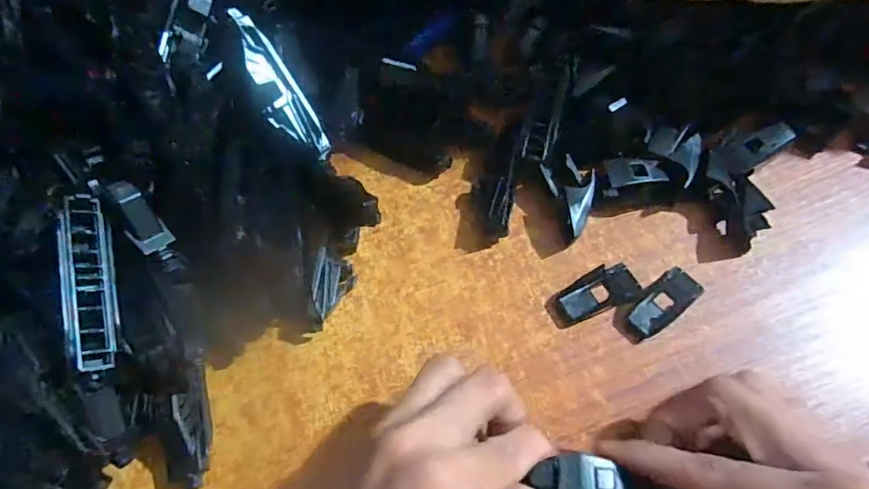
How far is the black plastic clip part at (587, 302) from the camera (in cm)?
25.4
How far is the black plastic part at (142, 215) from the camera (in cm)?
22.8
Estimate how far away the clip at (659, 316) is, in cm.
25.0
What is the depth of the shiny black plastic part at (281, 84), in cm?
25.7
